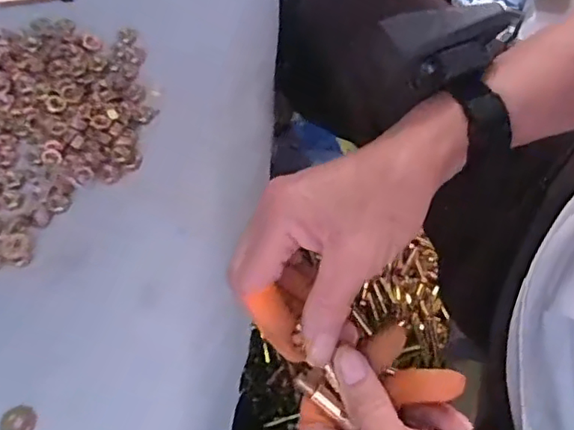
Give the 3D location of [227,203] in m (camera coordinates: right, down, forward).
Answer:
(-0.036, -0.008, 0.408)

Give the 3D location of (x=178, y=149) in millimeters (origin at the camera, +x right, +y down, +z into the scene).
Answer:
(-69, -45, 422)

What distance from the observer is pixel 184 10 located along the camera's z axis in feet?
1.609

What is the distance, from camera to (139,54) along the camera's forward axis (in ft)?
1.487

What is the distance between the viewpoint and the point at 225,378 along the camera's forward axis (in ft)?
1.258

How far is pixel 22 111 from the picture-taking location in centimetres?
44.3

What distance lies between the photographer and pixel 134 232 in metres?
0.406

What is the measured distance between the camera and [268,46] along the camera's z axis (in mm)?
483

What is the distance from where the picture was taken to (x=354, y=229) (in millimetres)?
289

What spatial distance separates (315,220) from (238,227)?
12.3 cm

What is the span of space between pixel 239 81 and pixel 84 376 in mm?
227

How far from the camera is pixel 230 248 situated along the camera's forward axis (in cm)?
40.2

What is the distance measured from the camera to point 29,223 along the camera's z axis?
412 mm

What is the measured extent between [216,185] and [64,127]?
0.109m

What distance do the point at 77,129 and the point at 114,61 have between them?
58 millimetres

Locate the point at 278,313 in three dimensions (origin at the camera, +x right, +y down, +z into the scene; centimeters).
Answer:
(-0.2, 4.9, 30.5)

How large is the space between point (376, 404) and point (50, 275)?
22.3 cm
